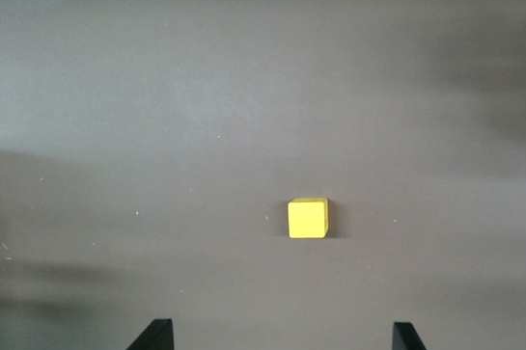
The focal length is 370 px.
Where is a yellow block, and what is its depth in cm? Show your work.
Location: (307, 213)
Opposite edges: (308, 198), (308, 237)
Apparent size = 237 − 198 = 39 px
True size ≈ 5.4 cm
Distance = focal length × true size ÷ apparent size = 370 × 5.4 ÷ 39 = 51.2 cm
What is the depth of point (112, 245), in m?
0.630
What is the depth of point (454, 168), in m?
0.517
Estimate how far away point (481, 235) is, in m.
0.522
